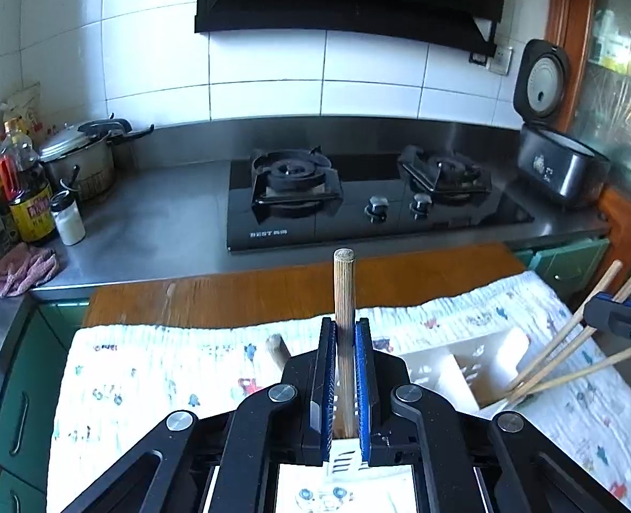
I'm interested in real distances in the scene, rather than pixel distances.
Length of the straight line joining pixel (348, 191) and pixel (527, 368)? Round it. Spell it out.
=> Sixty-two centimetres
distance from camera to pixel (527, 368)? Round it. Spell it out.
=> Twenty-three centimetres
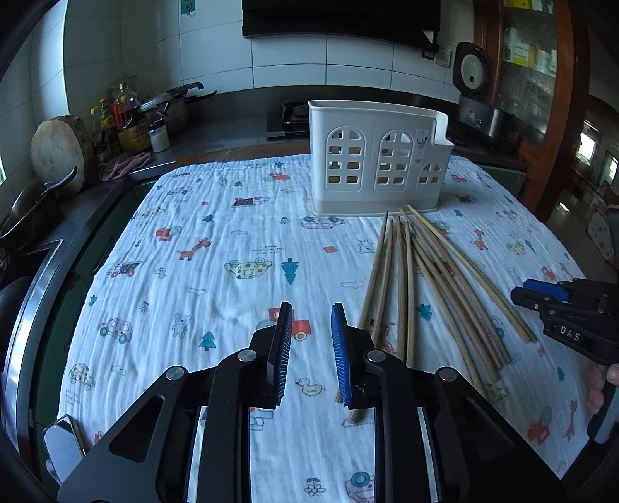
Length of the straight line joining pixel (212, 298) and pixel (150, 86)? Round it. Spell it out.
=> One hundred sixteen centimetres
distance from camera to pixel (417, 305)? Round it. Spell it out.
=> Twenty-one centimetres
